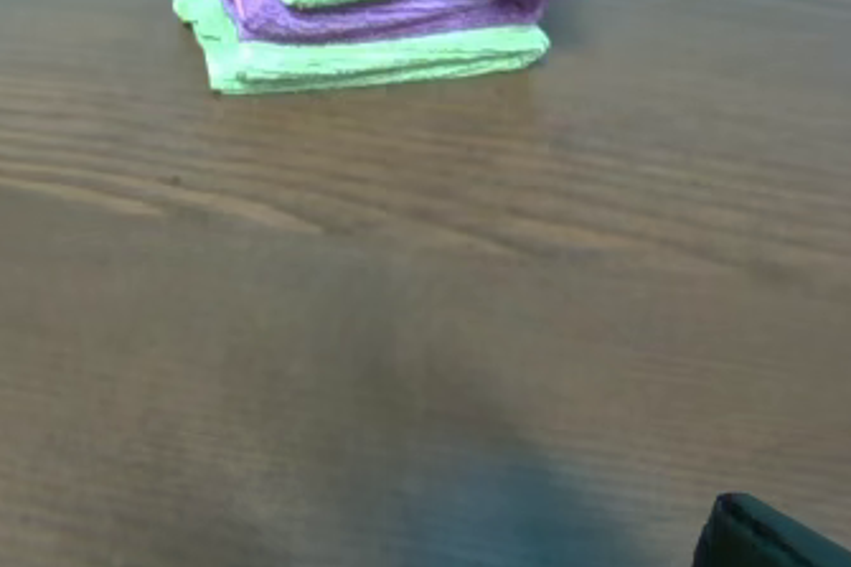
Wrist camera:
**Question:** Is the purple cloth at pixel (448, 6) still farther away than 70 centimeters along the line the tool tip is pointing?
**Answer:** No

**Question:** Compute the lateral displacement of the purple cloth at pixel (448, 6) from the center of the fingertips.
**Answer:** Roughly 6.0 centimeters to the right for the purple cloth at pixel (448, 6).

